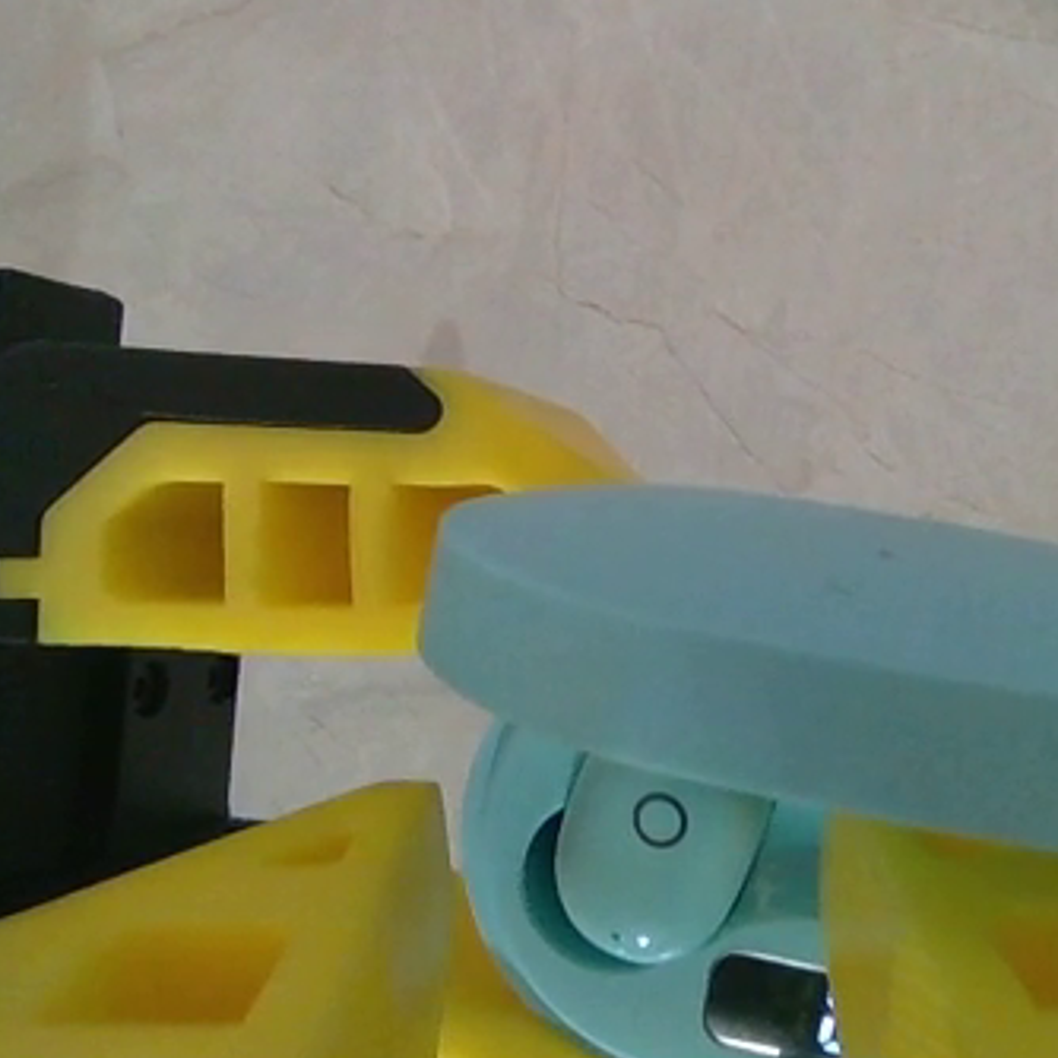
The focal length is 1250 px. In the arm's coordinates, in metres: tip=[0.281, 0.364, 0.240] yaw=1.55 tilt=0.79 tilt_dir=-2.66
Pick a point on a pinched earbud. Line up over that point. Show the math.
Pinched earbud: at (660, 853)
Spot straight below the gripper: (645, 839)
Offset right in the picture ≈ 0.001 m
Offset up in the picture ≈ -0.001 m
Picture right, in the arm's axes = (cos(yaw), sin(yaw)) = (cos(1.55), sin(1.55)) = (0.021, 1.000)
Picture up, in the arm's axes = (-sin(yaw), cos(yaw)) = (-1.000, 0.021)
Move = offset right × picture right + offset up × picture up = 0.001 × (0.021, 1.000) + (-0.001) × (-1.000, 0.021) = (0.001, 0.001) m
Goal = tip + move = (0.281, 0.364) + (0.001, 0.001) = (0.282, 0.365) m
Length of the move = √(0.001² + 0.001²) = 0.001 m
Lined up already (within 0.02 m)? 0.001 < 0.02, so yes
